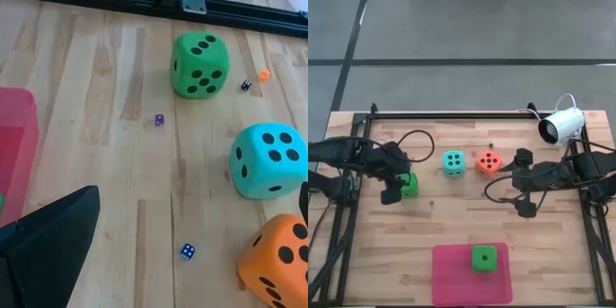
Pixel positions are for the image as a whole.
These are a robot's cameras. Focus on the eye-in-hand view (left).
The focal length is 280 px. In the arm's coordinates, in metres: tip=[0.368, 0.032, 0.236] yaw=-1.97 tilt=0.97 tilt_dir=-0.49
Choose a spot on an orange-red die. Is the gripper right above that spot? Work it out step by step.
Orange-red die: pixel (289, 256)
Going straight down, the gripper lands at: (161, 293)
Offset right in the image ≈ 0.122 m
Offset up in the image ≈ 0.025 m
Image right, in the arm's axes = (cos(yaw), sin(yaw)) = (cos(-1.97), sin(-1.97)) = (-0.389, -0.921)
Image up, in the arm's axes = (-sin(yaw), cos(yaw)) = (0.921, -0.389)
Move = offset right × image right + offset up × image up = 0.122 × (-0.389, -0.921) + 0.025 × (0.921, -0.389) = (-0.024, -0.122) m
New position = tip + move = (0.368, 0.032) + (-0.024, -0.122) = (0.344, -0.090) m
Length of the move = √((-0.024)² + (-0.122)²) = 0.124 m
Lined up (within 0.02 m)? 0.124 ≥ 0.02, so no
